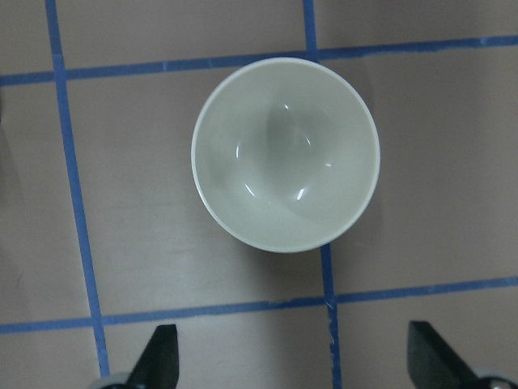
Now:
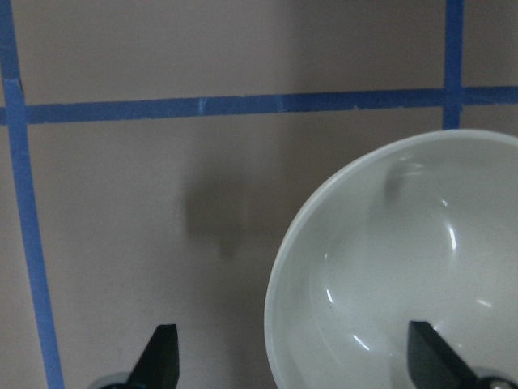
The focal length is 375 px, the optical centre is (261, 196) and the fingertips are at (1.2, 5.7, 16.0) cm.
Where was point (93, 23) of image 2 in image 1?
[101, 21]
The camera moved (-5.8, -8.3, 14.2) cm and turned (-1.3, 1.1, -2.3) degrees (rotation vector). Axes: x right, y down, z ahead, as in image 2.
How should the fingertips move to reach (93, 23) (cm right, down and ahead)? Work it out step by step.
Match in image 1: (101, 21)
Lens distortion: small, but the parallax is too slight for a reliable depth
Estimated depth ≈ 18.9 cm
Right of the camera = (x − centre x) × depth ÷ focal length = (93 − 261) × 18.9 ÷ 375 = -8.5 cm
Down from the camera = (y − centre y) × depth ÷ focal length = (23 − 196) × 18.9 ÷ 375 = -8.7 cm
From the fingertips = (right, down, depth) − fingertips = (-8.5, -8.7, 18.9) − (1.2, 5.7, 16.0) = (-9.7, -14.4, 2.9) cm
Between the fingers? no
